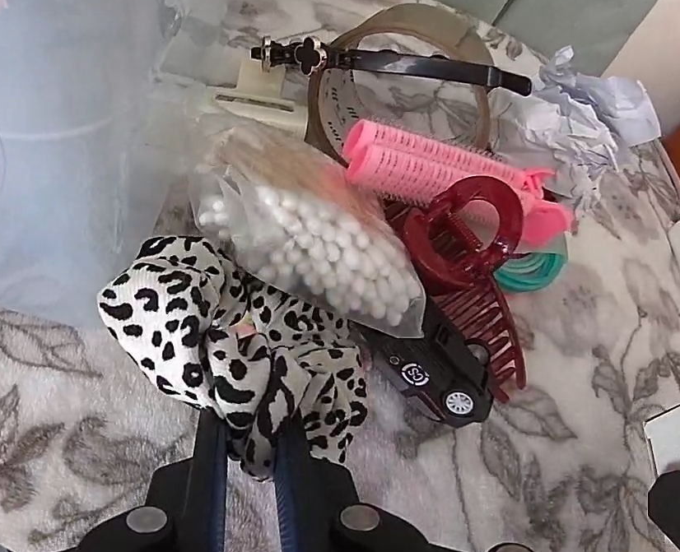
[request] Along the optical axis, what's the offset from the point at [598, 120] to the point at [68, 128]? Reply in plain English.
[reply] Close to -17.1 cm.
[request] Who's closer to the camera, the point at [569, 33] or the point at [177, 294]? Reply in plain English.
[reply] The point at [177, 294] is the nearer one.
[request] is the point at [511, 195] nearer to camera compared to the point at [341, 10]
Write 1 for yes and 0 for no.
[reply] 1
